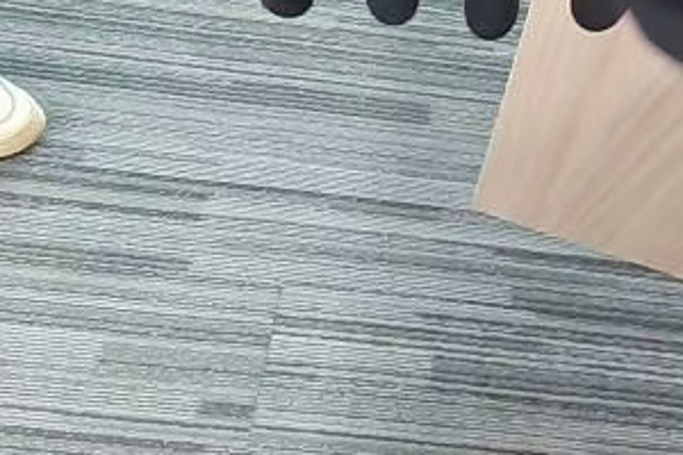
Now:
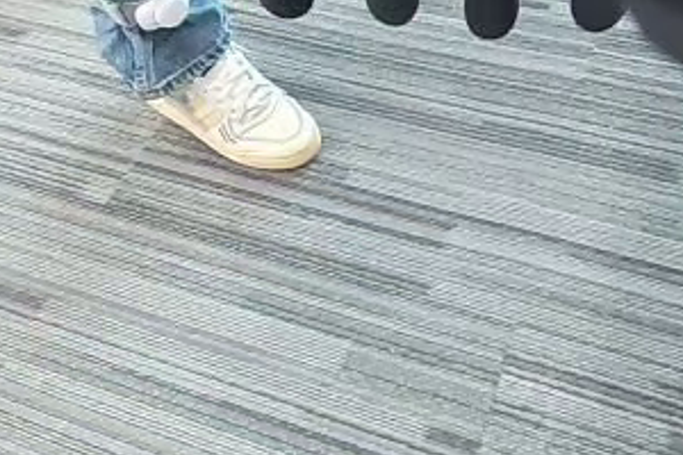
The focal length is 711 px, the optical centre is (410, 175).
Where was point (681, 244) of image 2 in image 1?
[436, 182]
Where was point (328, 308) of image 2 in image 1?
[76, 302]
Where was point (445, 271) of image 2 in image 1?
[204, 244]
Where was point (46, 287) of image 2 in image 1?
out of view
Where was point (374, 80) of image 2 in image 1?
[104, 47]
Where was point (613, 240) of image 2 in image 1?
[373, 187]
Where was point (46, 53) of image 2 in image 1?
out of view
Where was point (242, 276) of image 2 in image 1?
out of view
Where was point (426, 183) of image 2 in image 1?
[176, 151]
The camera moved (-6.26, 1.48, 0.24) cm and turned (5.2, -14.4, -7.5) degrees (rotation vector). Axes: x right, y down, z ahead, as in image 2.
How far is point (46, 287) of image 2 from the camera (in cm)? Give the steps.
Same point in image 1: out of view, so can't triangulate
Depth ~ 67.5 cm
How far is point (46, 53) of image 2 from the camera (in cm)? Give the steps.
Same point in image 1: out of view, so can't triangulate
Depth ~ 86.0 cm
